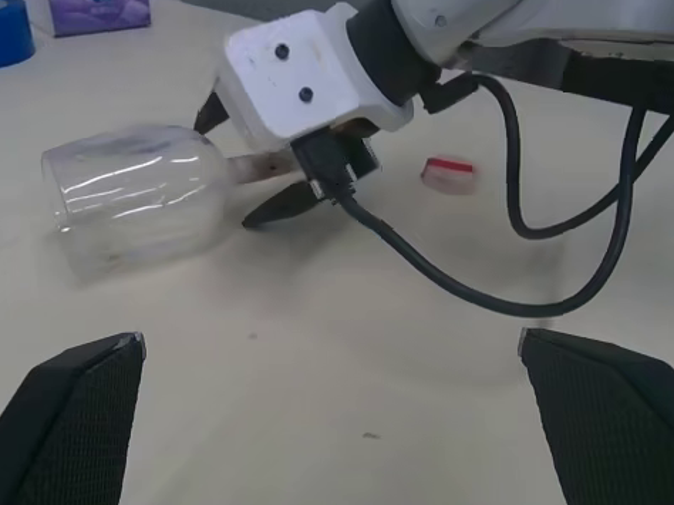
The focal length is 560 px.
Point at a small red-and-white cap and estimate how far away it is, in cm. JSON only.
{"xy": [450, 169], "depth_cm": 40.0}
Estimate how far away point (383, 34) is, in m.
0.248
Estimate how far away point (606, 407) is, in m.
0.077
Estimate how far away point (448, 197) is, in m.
0.393
